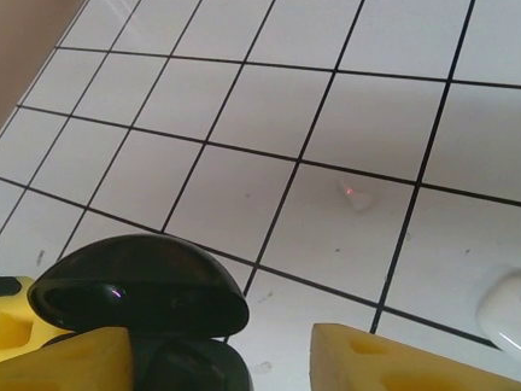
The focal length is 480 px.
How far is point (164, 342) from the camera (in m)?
0.099
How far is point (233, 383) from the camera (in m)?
0.096
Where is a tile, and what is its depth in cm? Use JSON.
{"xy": [507, 143], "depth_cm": 35.4}
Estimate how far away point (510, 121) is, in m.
0.361
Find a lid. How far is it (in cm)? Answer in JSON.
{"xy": [142, 284], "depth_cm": 9.4}
